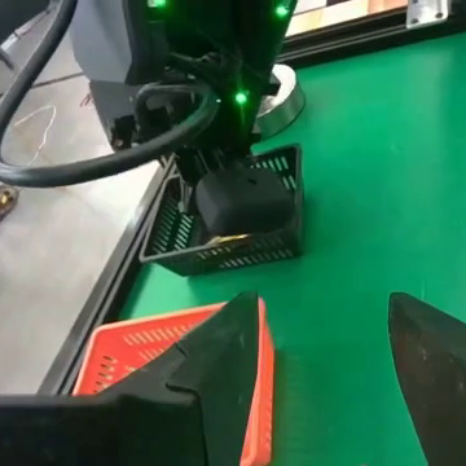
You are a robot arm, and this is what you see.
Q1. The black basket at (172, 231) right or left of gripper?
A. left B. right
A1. A.

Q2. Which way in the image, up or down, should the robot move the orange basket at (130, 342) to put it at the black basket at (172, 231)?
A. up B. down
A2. A.

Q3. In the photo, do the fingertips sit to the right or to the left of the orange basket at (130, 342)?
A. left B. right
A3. B.

